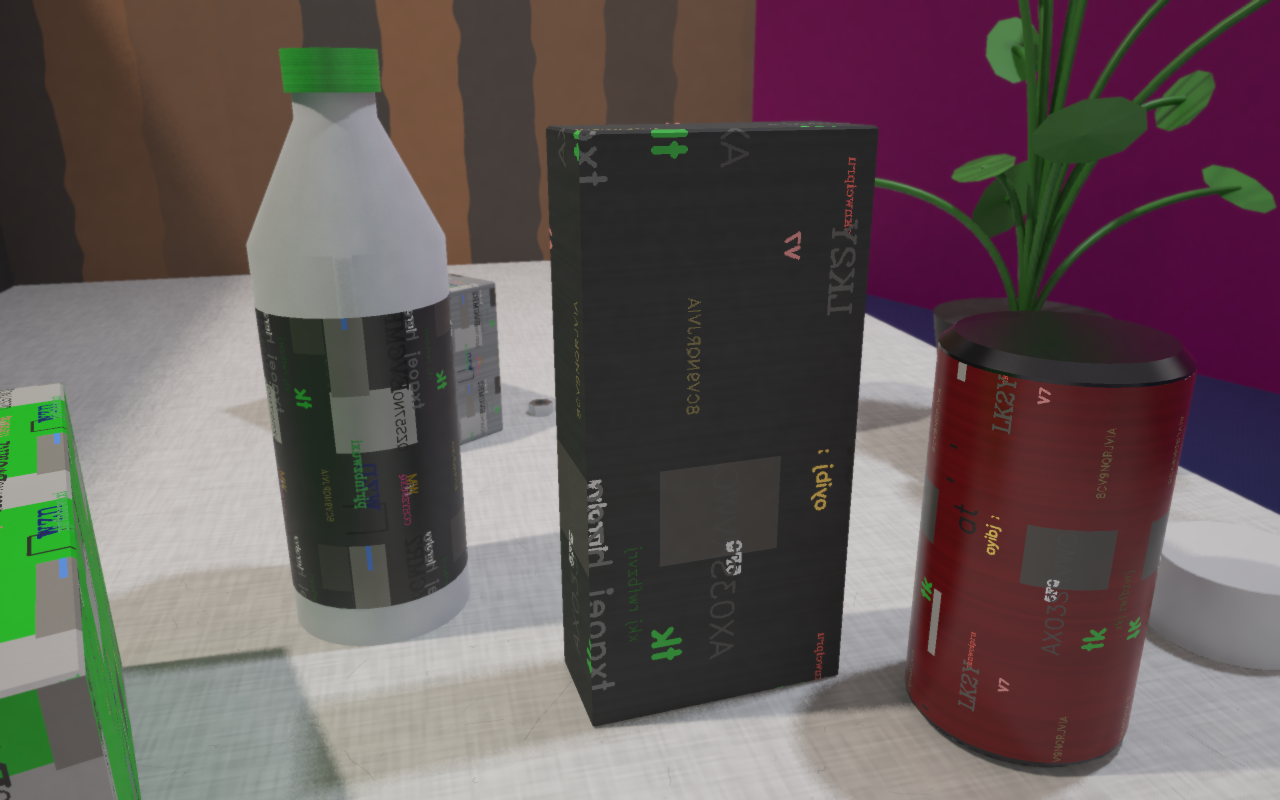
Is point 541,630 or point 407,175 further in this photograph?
point 541,630

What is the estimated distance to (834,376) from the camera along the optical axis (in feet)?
0.911

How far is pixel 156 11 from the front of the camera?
89.5 centimetres

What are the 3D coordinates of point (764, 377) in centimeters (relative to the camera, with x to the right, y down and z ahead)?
(3.6, -0.6, 27.0)

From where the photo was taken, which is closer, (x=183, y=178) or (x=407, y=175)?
(x=407, y=175)

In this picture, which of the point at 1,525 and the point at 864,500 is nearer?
the point at 1,525

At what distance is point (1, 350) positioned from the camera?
2.324ft

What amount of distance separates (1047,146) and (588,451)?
0.888ft

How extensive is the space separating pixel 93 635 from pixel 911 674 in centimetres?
22.6

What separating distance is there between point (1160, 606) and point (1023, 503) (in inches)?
5.21

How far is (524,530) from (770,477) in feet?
0.551

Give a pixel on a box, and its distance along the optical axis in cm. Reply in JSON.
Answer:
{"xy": [705, 402], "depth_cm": 26.7}

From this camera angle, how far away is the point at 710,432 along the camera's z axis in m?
0.270

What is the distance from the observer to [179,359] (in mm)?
683

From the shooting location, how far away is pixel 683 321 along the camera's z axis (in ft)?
0.844

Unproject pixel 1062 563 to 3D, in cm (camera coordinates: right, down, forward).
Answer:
(11.1, 4.3, 24.7)

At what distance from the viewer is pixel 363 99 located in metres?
0.298

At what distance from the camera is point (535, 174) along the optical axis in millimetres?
1027

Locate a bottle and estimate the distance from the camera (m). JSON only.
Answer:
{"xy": [358, 366], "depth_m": 0.301}
